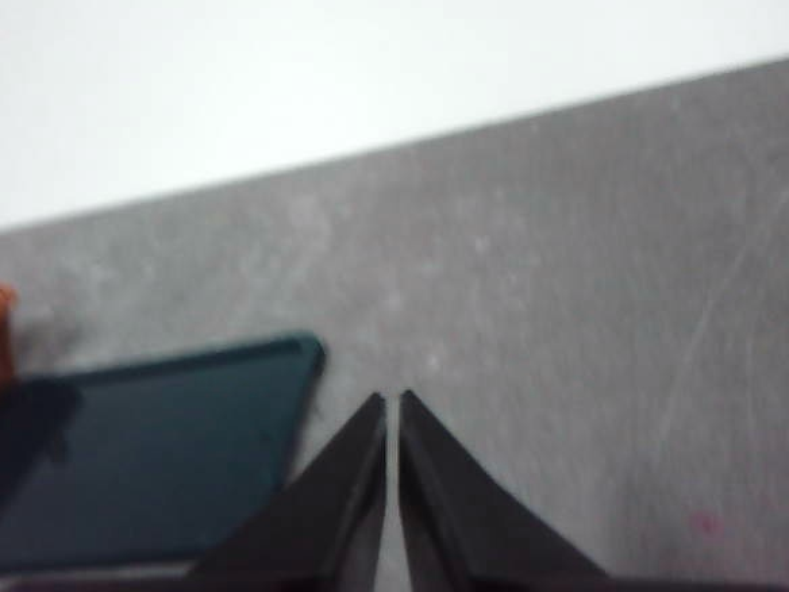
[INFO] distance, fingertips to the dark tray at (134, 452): 30.2 centimetres
